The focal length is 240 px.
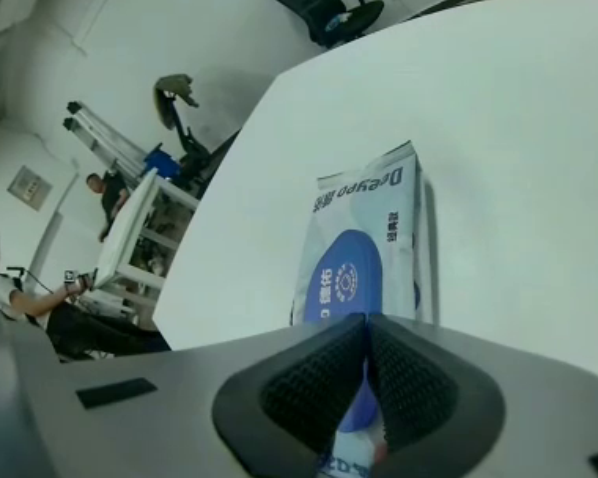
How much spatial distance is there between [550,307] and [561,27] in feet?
1.073

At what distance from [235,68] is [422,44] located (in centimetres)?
237.9

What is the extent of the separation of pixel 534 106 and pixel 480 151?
2.86 inches

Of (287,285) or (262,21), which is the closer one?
(287,285)

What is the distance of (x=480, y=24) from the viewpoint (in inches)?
6.85

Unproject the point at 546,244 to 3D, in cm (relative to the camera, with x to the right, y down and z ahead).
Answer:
(14.5, 1.1, 9.4)

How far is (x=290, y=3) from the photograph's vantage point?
1314 mm

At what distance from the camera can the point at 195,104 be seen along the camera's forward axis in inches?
78.06

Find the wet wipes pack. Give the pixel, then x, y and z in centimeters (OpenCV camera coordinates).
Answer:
[383, 194], at (5.7, -3.0, 15.4)

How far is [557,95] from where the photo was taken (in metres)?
0.099

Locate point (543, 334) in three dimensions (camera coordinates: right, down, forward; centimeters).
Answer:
(12.6, 6.1, 8.3)

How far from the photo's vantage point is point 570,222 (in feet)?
0.278

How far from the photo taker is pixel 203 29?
166.7 centimetres

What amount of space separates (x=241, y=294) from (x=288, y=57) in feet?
7.875

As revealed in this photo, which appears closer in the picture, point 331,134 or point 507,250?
point 507,250

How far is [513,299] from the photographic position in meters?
0.101

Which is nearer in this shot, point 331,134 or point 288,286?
point 288,286

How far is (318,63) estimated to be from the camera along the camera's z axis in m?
0.423
